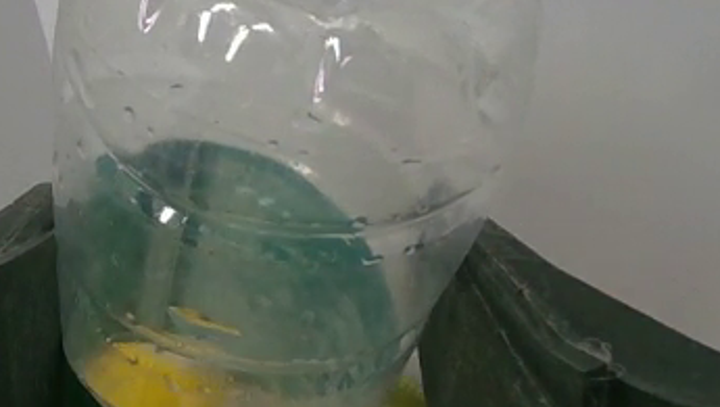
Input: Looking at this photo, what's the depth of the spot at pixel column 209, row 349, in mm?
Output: 109 mm
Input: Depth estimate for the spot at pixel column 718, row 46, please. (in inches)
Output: 9.0 in
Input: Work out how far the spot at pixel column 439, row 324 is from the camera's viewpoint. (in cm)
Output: 13.3 cm
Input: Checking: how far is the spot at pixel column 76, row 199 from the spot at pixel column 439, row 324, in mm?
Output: 54 mm
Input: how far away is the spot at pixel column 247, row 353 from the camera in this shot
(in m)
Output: 0.110 m
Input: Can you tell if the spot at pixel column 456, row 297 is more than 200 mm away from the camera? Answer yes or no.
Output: no
